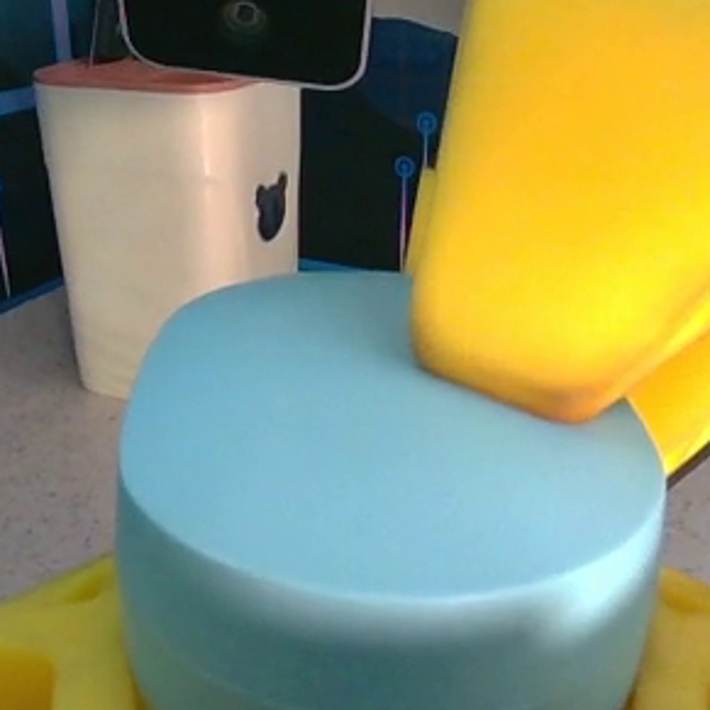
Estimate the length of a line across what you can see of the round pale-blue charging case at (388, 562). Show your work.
Actual size ≈ 3.4 cm
Opposite edges: (118, 562), (657, 562)
Apparent size = 657 − 118 = 539 px
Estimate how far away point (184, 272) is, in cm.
54.7
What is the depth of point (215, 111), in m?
0.51
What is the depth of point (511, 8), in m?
0.07
